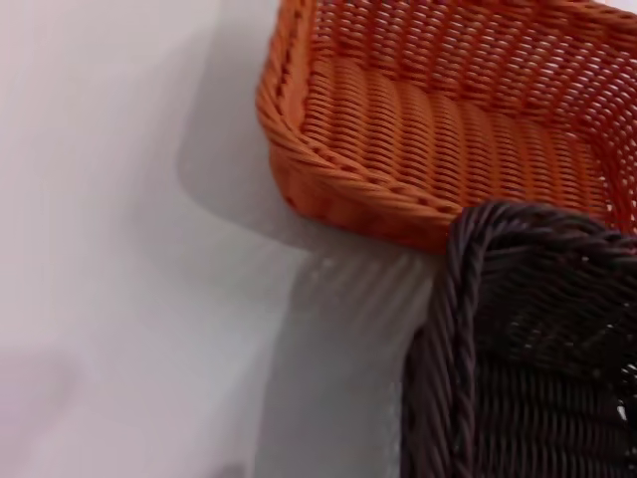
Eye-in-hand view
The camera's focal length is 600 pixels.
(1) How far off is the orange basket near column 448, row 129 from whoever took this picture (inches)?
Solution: 16.0 inches
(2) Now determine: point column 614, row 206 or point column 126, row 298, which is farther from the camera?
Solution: point column 614, row 206
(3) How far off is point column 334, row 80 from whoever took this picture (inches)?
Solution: 15.5 inches
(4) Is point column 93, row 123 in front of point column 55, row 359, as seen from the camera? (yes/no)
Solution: no
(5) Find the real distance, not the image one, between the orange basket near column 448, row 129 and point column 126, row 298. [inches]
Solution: 9.2 inches
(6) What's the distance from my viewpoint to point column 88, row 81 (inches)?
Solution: 14.1 inches
